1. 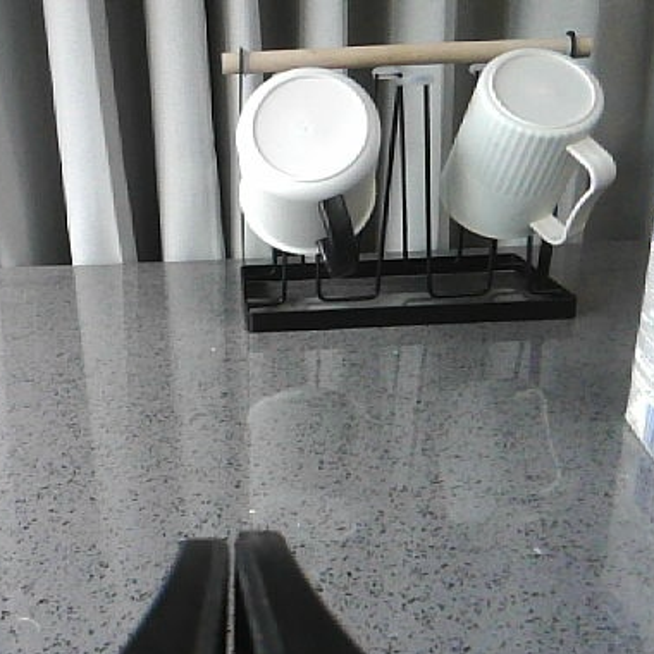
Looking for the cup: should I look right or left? right
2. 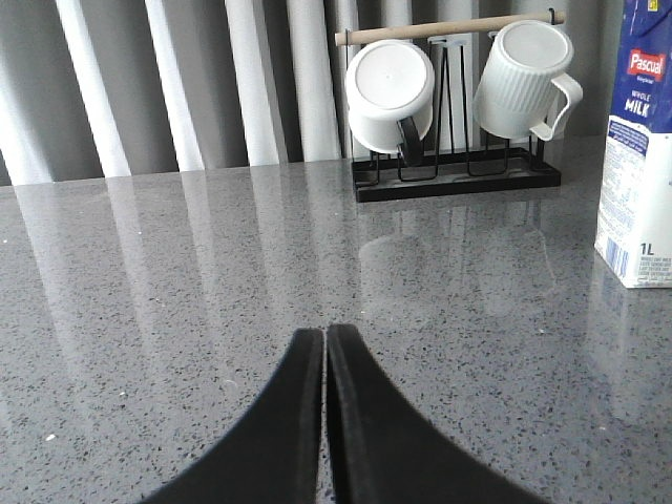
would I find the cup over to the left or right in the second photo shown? right
